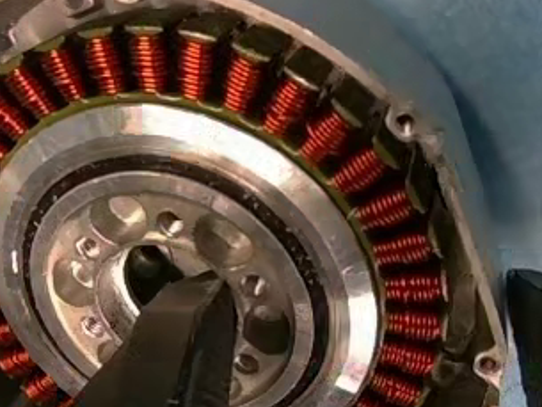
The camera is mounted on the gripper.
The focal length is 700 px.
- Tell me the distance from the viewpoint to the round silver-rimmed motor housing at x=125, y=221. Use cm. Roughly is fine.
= 10
